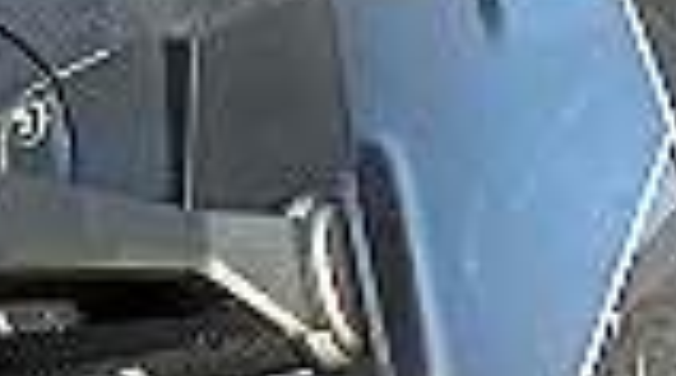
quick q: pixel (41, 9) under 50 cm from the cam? no
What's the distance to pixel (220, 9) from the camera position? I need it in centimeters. 84.6 cm
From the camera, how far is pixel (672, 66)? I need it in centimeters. 60.3 cm
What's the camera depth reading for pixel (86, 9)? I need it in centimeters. 93.2 cm
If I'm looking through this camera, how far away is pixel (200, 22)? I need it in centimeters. 85.6 cm
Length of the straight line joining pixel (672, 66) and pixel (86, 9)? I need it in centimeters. 86.0 cm
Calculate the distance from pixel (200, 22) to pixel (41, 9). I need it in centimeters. 32.1 cm
